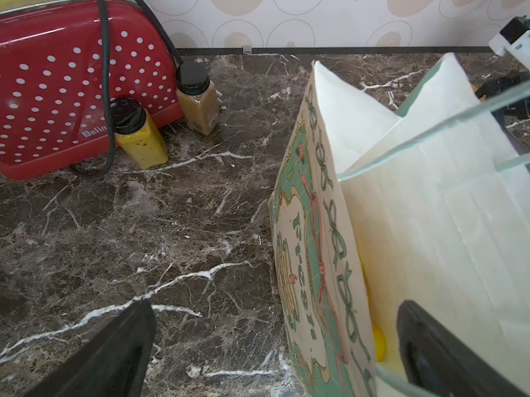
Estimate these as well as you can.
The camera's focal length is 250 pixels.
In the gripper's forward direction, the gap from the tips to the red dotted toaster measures 7.6 inches.
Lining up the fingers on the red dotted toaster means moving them 9.9 inches to the left and 2.3 inches up.
